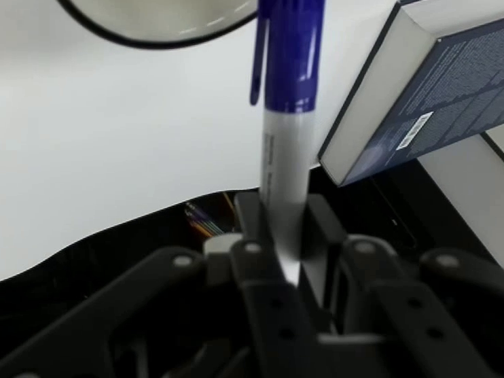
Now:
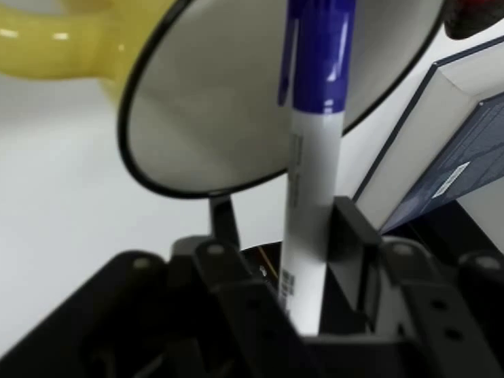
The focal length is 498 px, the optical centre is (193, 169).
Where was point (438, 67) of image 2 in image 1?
[401, 6]
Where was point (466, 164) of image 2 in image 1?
[429, 114]
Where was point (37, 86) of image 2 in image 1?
out of view
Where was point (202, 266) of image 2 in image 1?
on the gripper
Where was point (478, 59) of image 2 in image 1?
[442, 0]
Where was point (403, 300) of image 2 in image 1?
on the gripper
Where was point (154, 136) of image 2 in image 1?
out of view
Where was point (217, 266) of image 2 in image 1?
on the gripper
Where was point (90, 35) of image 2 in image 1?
out of view
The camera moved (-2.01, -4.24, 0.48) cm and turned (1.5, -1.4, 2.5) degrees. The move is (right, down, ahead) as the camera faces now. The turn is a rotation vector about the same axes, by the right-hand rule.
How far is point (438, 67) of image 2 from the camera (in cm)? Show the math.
In image 1: (401, 6)
Lens distortion: small
Without the rotation = (401, 6) rotated by (-1.5, 1.4, -2.5) degrees = (407, 10)
Disparity in y = 10 - 67 = -57 px
Pixels from centre = 10 - 169 = -159 px
Depth = (focal length * move down - pixels from centre * move ahead) / disparity = (498 * (-4.24) - (-159) * 0.48) / (-57) = (-2111.52 - (-76.32)) / (-57) = -2035.2 / (-57) = 35.7 cm
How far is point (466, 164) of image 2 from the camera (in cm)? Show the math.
In image 1: (429, 114)
Lens distortion: small
Without the rotation = (429, 114) rotated by (-1.5, 1.4, -2.5) degrees = (441, 116)
Disparity in y = 116 - 164 = -48 px
Pixels from centre = 116 - 169 = -53 px
Depth = (focal length * move down - pixels from centre * move ahead) / disparity = (498 * (-4.24) - (-53) * 0.48) / (-48) = (-2111.52 - (-25.44)) / (-48) = -2086.08 / (-48) = 43.5 cm
